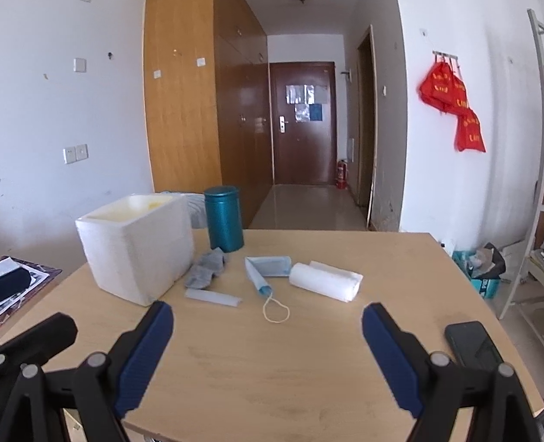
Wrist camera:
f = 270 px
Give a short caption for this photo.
Robot gripper facing a cluttered wooden table
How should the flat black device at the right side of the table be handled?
Grip it gently by its edges and avoid pressing on its flat face or dropping it.
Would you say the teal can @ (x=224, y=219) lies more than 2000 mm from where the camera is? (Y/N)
N
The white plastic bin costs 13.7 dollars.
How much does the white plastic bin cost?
13.7 dollars
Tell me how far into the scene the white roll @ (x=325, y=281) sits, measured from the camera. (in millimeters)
roughly 443 mm
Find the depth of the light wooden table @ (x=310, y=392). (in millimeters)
roughly 268 mm
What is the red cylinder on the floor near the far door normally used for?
It looks like a fire extinguisher, which is used to put out small fires.
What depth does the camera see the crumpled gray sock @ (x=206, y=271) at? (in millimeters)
roughly 500 mm
